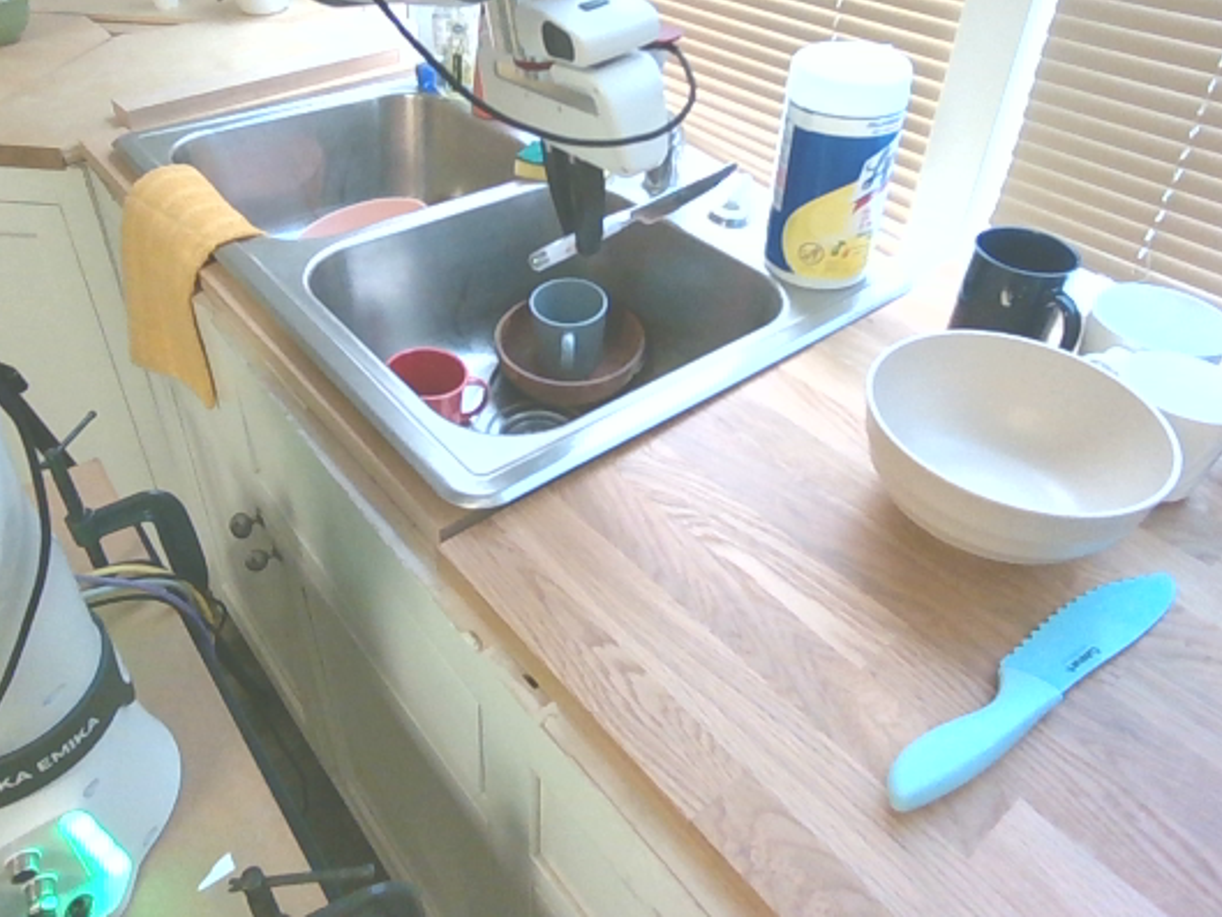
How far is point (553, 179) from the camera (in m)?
0.723
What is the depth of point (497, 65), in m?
0.711
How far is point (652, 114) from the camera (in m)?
0.602
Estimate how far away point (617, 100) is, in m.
0.587
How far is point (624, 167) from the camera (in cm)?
61.1
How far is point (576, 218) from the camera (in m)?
0.718
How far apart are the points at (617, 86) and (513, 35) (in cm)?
8.5
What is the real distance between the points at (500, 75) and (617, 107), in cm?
16.1
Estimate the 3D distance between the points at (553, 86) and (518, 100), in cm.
5.6
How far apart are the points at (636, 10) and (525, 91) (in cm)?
12.1
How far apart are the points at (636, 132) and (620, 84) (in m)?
0.033
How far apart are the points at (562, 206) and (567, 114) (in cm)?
9.9
